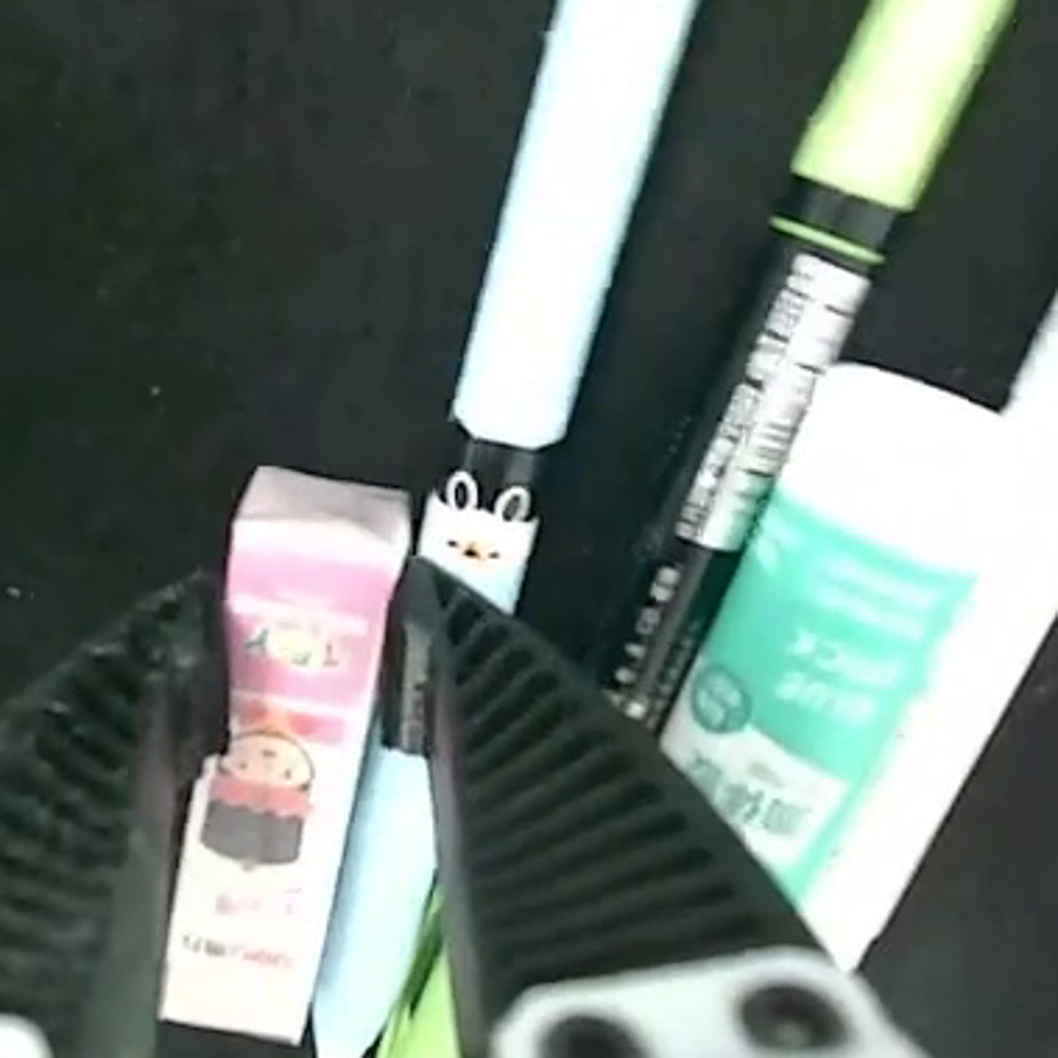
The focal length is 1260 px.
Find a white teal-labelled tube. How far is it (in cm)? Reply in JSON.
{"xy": [830, 637], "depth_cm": 12.0}
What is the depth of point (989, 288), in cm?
12.3
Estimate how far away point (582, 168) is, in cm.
11.6
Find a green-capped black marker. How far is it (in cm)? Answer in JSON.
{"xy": [836, 274], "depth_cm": 11.9}
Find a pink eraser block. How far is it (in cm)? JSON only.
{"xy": [283, 746], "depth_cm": 13.2}
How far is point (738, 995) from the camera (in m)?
0.08
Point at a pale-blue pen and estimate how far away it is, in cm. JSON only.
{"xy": [590, 160], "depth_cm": 11.6}
